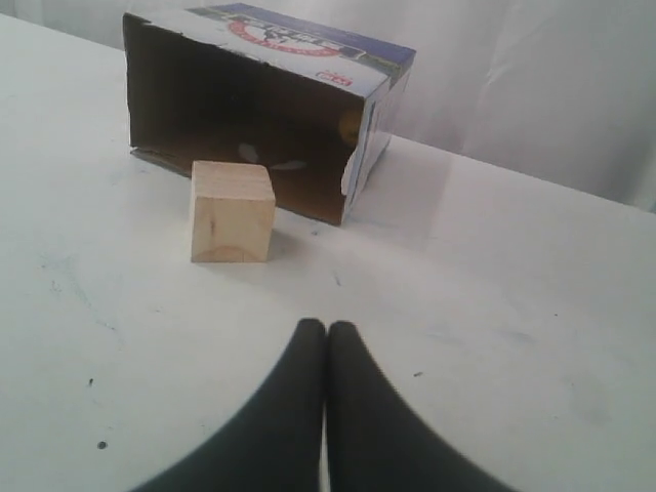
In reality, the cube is 6.2 centimeters wide.
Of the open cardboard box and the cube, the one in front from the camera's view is the cube.
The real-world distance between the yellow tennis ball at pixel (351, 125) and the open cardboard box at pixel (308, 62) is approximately 8.1 centimeters.
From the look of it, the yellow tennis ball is 42.9 centimeters from the camera.
